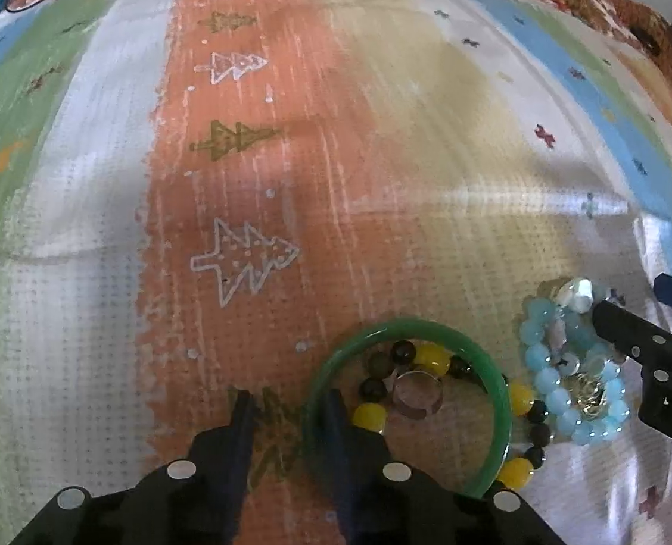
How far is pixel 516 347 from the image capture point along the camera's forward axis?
0.137 meters

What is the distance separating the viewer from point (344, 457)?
8.0 cm

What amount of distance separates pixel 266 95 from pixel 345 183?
0.073 meters

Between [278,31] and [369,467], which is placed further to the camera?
[278,31]

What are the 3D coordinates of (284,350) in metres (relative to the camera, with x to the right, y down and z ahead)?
(-0.018, 0.027, 0.123)

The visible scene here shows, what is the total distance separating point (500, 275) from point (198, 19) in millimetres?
260

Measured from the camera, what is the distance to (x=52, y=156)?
14.1cm

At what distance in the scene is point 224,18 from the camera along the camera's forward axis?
0.214 metres

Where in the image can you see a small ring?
(419, 394)

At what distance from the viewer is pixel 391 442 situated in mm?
116

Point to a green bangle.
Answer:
[499, 391]

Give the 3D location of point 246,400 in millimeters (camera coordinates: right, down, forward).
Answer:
(-27, 39, 104)

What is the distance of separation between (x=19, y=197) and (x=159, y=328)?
0.110 meters

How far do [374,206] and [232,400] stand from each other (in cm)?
9.6

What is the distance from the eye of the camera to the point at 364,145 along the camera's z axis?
0.168 meters

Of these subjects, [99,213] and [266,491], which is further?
[99,213]

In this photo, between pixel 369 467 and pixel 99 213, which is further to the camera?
pixel 99 213

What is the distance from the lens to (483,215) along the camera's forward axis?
0.161 meters

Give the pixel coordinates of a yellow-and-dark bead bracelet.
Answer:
(436, 359)

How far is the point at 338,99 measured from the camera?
183 millimetres

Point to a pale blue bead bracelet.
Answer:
(544,383)
